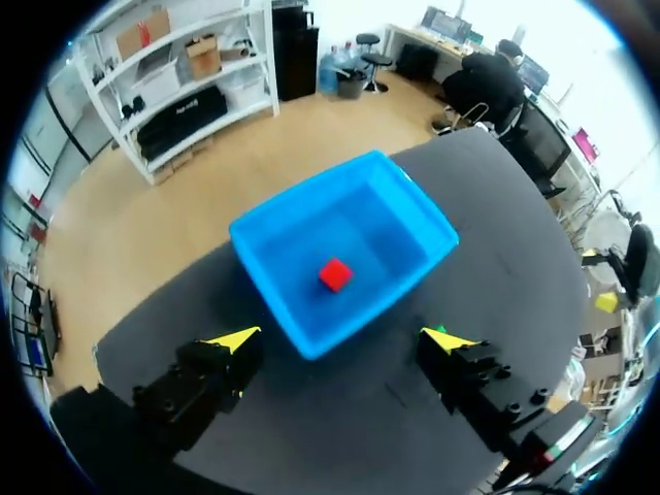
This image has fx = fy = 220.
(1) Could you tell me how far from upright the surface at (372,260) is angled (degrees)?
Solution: 90 degrees
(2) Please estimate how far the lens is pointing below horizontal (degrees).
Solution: 68 degrees
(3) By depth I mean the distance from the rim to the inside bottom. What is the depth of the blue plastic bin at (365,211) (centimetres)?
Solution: 7.1 centimetres
